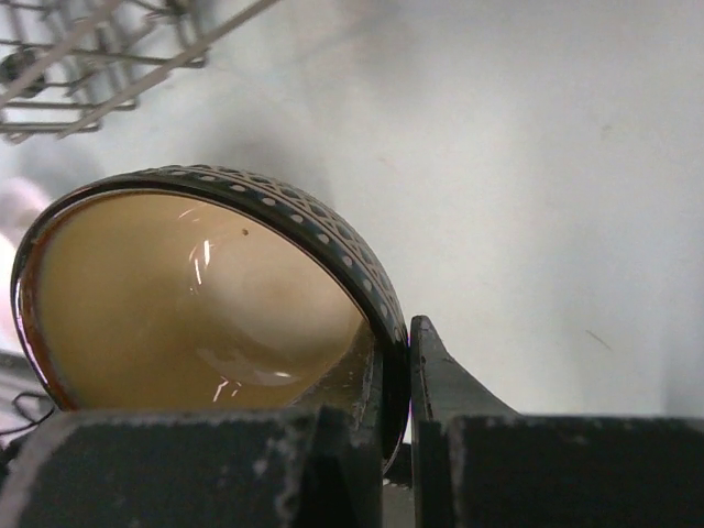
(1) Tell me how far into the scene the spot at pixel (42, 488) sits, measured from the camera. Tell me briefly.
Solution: I'd estimate 3.3 centimeters.
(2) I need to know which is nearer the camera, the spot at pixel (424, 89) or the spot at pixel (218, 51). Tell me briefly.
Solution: It's the spot at pixel (424, 89).
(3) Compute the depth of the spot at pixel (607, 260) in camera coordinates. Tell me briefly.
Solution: Depth: 19.7 centimeters.
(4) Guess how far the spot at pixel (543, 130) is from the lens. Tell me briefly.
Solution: The camera is 19.9 centimeters from the spot at pixel (543, 130).
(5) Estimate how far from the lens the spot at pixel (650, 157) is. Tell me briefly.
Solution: Around 17.7 centimeters.
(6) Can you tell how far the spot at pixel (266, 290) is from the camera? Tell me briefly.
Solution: Close to 15.6 centimeters.
